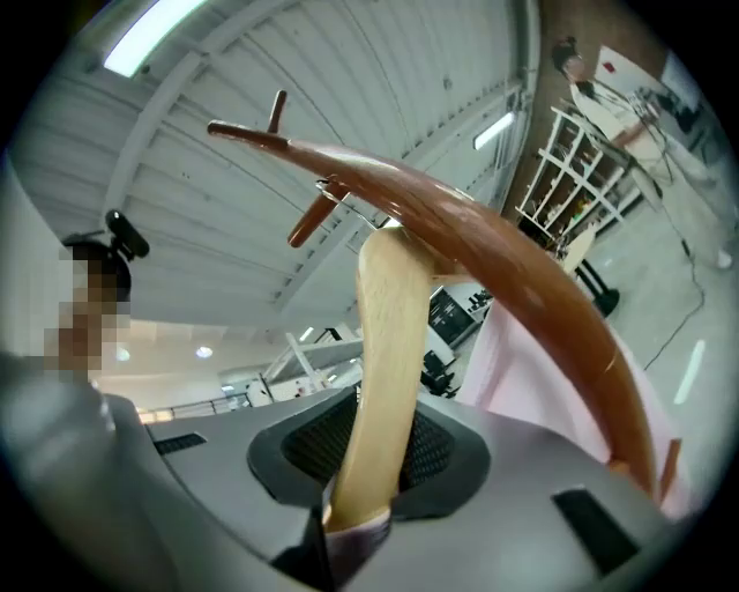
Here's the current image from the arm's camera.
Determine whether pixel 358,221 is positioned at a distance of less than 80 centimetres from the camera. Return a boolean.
false
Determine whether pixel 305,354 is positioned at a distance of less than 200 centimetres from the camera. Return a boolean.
true
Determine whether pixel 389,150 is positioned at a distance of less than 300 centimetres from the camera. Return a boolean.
true
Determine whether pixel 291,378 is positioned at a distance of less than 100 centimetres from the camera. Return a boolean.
false
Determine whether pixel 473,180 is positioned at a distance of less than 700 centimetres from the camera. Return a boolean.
true
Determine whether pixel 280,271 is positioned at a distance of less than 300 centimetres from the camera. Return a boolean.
true
